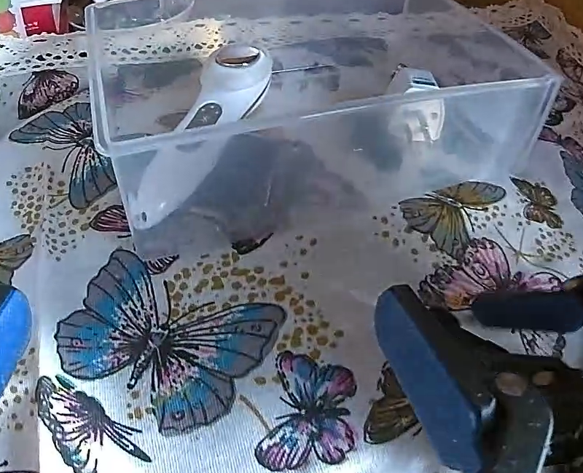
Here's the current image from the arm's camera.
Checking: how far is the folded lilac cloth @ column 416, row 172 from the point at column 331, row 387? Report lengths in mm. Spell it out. no folded lilac cloth in this image
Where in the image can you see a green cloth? no green cloth in view
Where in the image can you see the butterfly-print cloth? column 173, row 338
